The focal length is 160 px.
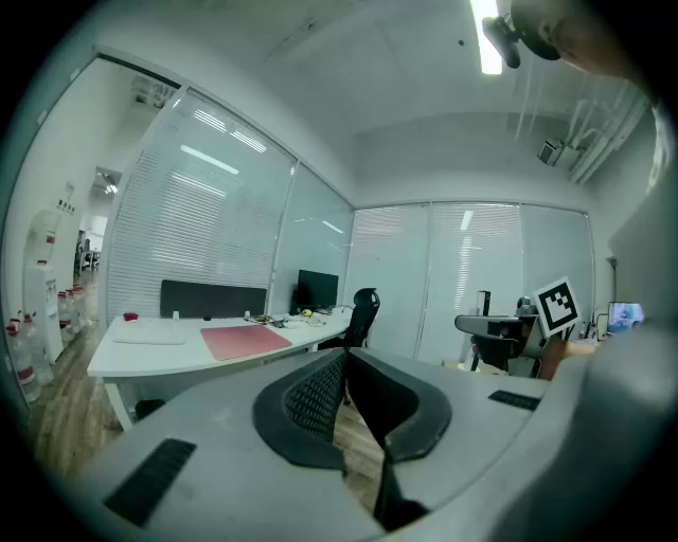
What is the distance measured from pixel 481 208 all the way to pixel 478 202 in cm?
8.3

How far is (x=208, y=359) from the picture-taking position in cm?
50.7

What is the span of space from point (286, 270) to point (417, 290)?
5.080ft

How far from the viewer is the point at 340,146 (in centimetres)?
203.7

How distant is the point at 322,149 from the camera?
68.49 inches

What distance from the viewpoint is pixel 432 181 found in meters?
1.884

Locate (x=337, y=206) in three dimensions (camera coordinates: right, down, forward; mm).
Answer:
(-58, -889, 2124)

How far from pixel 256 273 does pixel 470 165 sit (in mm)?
2946

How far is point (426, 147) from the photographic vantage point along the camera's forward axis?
6.395ft

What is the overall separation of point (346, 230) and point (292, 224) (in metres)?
1.009

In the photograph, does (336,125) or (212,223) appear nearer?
(212,223)

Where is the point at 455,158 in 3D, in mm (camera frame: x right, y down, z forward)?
(1634, -1630, 1733)

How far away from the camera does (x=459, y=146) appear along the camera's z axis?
1699 mm

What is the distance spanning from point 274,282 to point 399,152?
2656mm

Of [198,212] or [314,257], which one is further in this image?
[314,257]

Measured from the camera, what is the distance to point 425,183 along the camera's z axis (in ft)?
6.353

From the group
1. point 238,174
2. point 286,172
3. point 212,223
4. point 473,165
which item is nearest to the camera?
point 212,223

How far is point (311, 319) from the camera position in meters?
1.474

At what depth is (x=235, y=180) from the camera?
1.005 meters

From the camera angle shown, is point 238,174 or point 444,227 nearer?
point 238,174

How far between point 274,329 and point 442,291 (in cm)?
181.3

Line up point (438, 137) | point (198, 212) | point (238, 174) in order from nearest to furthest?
point (198, 212) < point (238, 174) < point (438, 137)

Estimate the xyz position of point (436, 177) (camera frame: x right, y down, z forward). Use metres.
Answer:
(1.334, -1.315, 1.859)
